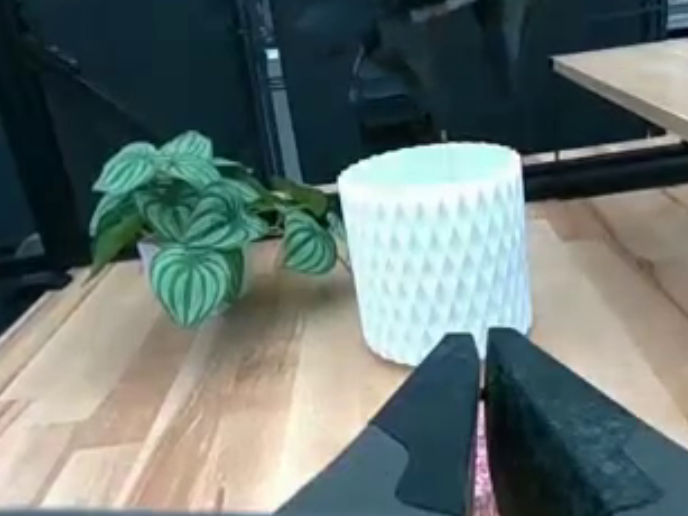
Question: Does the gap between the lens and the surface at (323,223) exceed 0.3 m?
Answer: yes

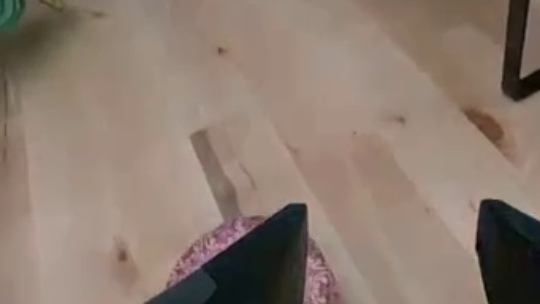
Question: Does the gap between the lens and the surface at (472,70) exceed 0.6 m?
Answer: no

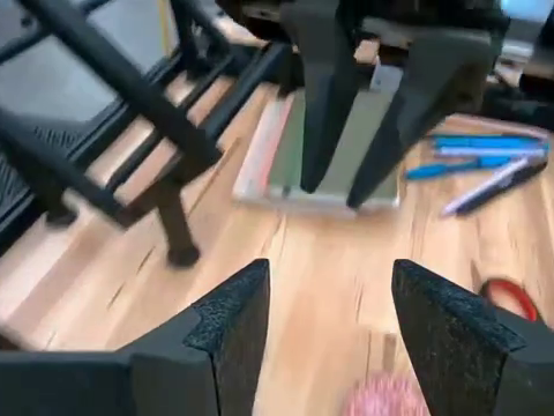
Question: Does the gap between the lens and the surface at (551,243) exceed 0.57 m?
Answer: no

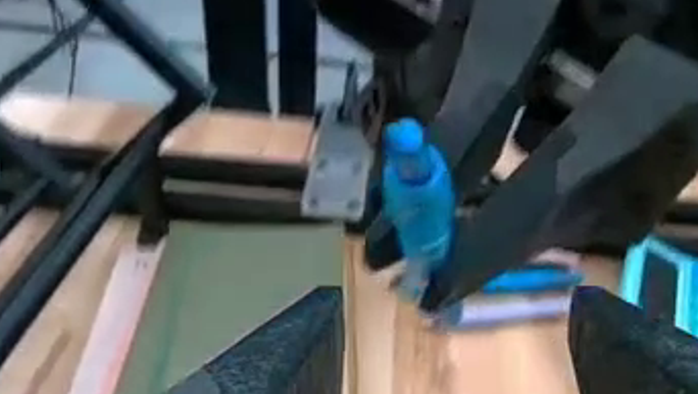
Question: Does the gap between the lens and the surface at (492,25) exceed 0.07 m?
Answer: yes

